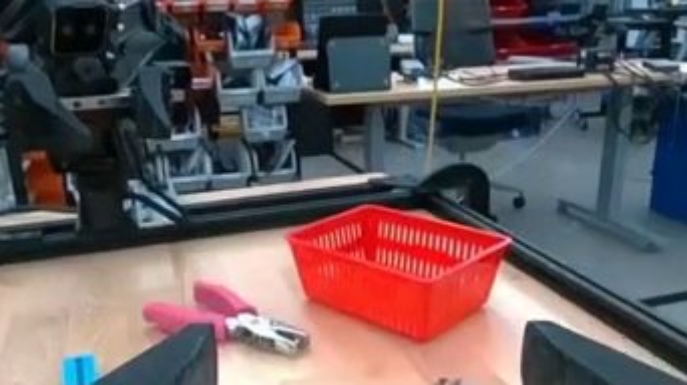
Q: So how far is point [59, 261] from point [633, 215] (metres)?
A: 3.165 m
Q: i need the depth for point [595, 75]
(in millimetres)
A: 2661 mm
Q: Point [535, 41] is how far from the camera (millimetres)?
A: 4684 mm
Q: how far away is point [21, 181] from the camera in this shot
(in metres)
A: 2.573 m
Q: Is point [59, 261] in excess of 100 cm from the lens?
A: No
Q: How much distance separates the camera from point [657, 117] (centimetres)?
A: 327.5 cm
